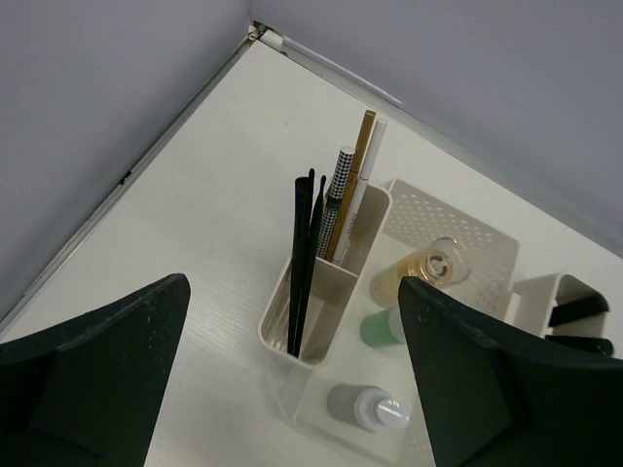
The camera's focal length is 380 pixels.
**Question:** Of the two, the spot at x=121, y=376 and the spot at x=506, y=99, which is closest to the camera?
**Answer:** the spot at x=121, y=376

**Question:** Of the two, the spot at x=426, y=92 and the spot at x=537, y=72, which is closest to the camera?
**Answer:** the spot at x=537, y=72

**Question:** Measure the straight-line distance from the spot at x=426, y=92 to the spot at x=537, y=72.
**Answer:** 4.7in

